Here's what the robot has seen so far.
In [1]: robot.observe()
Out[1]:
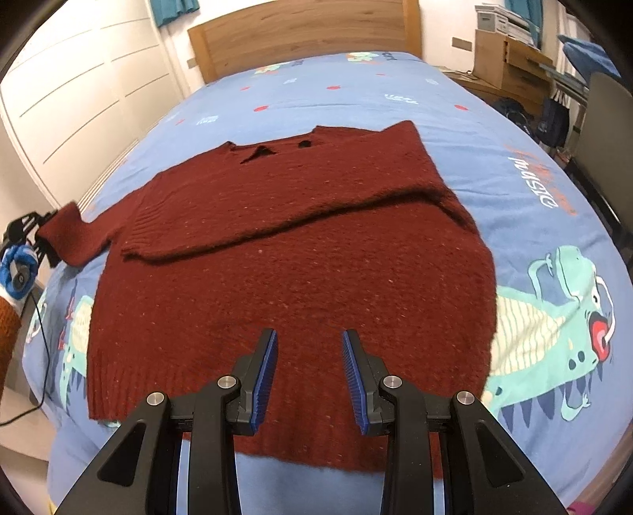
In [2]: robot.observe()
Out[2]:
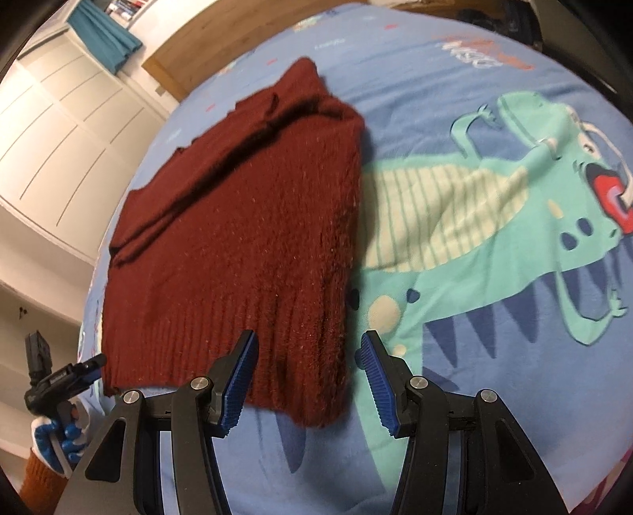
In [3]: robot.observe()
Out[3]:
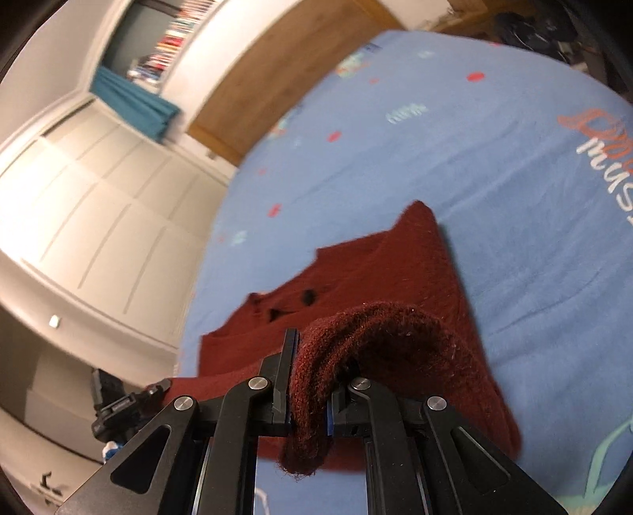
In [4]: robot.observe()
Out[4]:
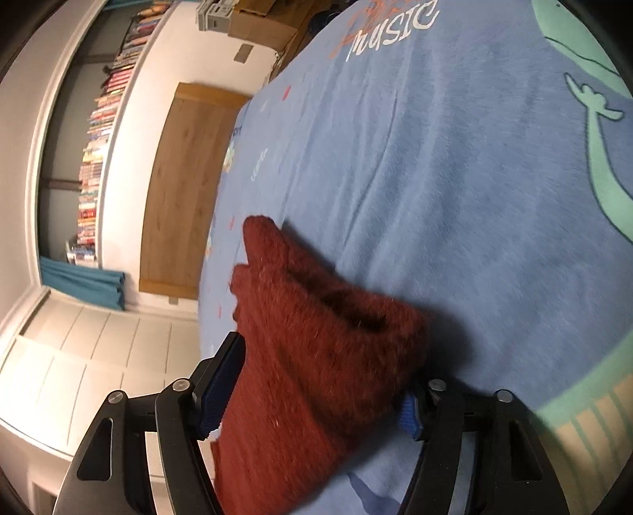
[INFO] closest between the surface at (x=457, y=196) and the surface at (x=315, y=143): the surface at (x=457, y=196)
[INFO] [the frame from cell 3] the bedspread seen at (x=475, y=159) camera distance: 9.1 inches
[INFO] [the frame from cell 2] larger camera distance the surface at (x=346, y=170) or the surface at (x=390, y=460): the surface at (x=346, y=170)
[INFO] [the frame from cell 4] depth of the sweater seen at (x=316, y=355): 4.1 inches
